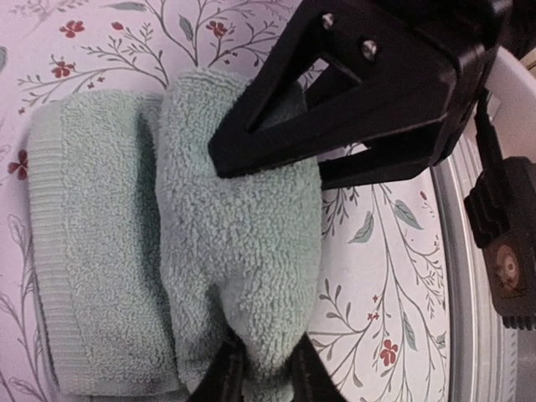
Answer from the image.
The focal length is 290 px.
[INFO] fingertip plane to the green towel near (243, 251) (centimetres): 0.7
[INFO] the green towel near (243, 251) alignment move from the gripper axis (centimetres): left by 0.7; up by 3.6
